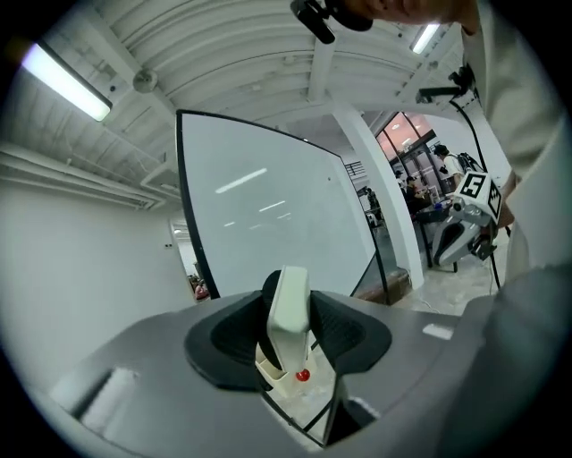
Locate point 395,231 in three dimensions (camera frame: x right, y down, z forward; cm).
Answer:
(136.1, 5.2, 141.6)

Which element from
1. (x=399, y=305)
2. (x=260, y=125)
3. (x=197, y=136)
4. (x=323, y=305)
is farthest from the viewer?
(x=399, y=305)

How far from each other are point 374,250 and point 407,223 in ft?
2.698

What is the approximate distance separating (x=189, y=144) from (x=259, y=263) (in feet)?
1.309

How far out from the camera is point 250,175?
1.371 feet

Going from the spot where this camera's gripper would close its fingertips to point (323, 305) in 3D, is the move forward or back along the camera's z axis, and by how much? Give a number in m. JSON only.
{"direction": "back", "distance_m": 0.031}

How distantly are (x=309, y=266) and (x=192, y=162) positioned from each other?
50.1 centimetres

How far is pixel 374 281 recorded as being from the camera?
1.466m

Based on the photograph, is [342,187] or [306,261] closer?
[306,261]

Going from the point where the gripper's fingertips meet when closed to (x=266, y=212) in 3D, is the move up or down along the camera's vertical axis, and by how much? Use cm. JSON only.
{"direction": "up", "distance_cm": 10.0}

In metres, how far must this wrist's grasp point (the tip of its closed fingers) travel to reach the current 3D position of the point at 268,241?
0.295

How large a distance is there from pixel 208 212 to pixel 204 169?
0.414 ft

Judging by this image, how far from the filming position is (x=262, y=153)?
47.9cm

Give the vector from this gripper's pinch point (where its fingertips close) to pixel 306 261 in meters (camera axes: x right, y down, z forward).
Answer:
(0.064, 0.073, 0.369)

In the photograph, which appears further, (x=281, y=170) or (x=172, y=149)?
(x=172, y=149)

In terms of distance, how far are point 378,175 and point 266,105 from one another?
170.6cm

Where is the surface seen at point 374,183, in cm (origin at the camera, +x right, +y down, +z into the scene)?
(113.4, -55.9, 152.4)

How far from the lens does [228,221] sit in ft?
1.100

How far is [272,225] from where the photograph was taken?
1.391 feet

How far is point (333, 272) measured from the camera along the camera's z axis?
57.2cm

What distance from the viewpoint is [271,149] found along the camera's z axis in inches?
20.42

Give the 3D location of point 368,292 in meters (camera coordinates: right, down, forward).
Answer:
(0.944, 0.746, 1.320)

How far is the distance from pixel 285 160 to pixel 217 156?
300mm

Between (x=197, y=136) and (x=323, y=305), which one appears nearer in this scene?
(x=323, y=305)

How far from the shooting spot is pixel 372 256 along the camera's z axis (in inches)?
37.66

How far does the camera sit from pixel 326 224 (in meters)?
0.635

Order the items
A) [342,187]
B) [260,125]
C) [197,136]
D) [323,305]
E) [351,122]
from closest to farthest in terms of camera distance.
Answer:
[323,305] < [197,136] < [260,125] < [342,187] < [351,122]
